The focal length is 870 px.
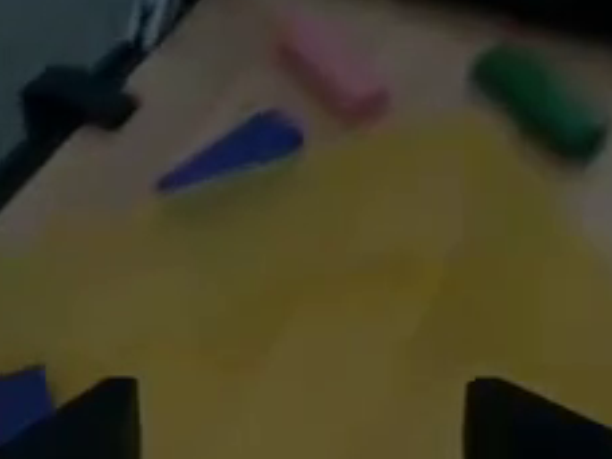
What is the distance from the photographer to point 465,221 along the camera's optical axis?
1.325ft

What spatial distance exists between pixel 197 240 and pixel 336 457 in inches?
4.63

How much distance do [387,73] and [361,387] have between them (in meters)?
0.198

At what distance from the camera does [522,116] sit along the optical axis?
0.446 metres

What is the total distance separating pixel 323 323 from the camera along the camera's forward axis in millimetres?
361

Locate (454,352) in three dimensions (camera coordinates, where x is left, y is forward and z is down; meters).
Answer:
(-0.059, 0.354, 0.050)

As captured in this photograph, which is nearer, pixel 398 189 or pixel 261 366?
pixel 261 366

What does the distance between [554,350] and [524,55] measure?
18.1 centimetres

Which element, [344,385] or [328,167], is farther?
[328,167]

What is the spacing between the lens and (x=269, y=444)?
32.4 centimetres

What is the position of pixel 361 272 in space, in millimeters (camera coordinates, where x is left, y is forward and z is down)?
(-23, 379, 19)

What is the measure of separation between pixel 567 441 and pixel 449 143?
1.180ft

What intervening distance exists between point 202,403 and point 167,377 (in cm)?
1.9

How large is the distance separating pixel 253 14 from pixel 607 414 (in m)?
0.299

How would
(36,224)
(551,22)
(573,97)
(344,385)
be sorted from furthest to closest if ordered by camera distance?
(551,22), (573,97), (36,224), (344,385)

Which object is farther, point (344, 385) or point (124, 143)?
point (124, 143)

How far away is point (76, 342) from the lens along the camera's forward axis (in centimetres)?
34.9

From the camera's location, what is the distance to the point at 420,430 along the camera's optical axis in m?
0.330

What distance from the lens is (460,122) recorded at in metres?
0.451

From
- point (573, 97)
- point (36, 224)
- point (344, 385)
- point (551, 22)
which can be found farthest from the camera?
point (551, 22)

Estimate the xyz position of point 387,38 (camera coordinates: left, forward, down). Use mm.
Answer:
(-44, 498, -106)

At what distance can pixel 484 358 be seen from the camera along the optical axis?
35.4cm

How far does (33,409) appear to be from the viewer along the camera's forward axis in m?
0.321
